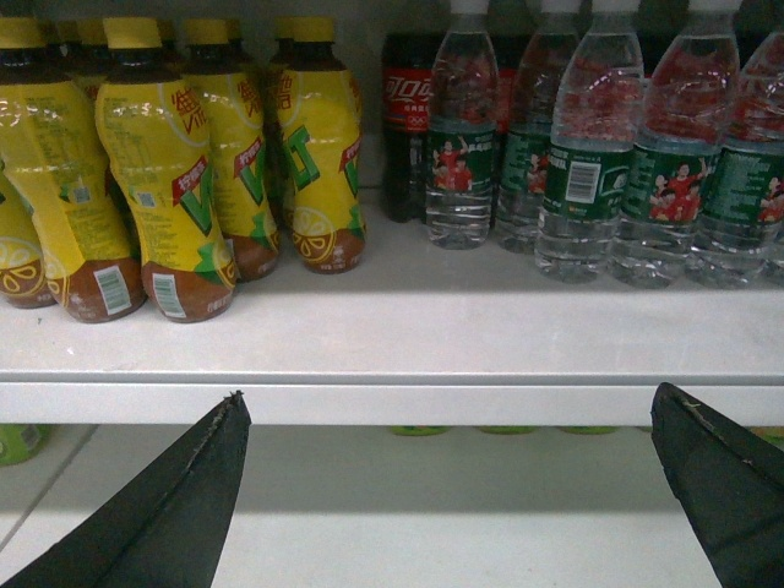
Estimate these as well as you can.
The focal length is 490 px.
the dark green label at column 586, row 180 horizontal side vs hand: right
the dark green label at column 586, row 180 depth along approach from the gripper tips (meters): 0.306
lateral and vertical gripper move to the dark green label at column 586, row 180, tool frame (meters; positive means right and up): [0.139, -0.039]
